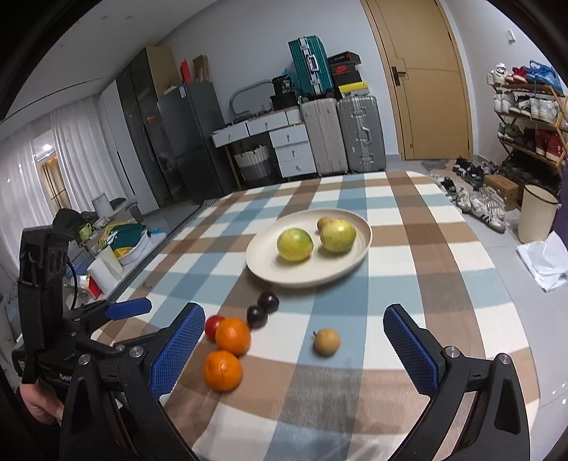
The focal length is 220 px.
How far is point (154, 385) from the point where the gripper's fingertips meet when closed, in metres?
0.092

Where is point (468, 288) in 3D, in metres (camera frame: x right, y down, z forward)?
(0.211, 0.053, 0.198)

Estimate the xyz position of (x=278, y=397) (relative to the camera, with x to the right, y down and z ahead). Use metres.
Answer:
(-0.015, 0.139, 0.163)

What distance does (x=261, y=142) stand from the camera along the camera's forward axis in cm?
218.3

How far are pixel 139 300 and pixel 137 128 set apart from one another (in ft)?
10.841

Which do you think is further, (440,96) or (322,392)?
(440,96)

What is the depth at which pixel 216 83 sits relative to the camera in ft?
6.700

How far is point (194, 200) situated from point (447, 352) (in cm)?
293.1

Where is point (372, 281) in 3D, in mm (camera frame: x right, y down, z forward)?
(98, 45, 258)

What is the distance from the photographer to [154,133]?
2.180 m

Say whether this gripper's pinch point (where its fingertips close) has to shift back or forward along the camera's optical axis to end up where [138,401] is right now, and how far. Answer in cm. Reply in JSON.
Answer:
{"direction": "back", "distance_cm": 9.1}

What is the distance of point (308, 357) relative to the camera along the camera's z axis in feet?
0.635

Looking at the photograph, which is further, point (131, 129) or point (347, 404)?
point (131, 129)

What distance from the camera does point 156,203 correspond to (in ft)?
9.545

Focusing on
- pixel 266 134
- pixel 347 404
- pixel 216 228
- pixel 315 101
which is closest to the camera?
pixel 347 404

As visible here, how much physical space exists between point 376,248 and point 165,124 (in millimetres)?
2752

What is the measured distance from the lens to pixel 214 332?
0.220 metres

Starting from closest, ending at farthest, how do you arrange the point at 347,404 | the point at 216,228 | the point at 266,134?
the point at 347,404, the point at 216,228, the point at 266,134

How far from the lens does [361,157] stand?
71.64 inches

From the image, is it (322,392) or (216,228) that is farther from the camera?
(216,228)

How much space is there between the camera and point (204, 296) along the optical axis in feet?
1.030

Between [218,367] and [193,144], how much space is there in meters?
2.514

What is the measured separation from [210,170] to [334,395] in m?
2.512

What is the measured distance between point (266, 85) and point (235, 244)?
2401 millimetres

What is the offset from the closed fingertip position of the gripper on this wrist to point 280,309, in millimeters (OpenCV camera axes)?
(-18, 42, 128)

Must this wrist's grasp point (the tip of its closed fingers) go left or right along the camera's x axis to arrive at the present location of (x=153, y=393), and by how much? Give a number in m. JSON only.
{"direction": "left", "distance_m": 0.050}

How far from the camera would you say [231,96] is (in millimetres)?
2125
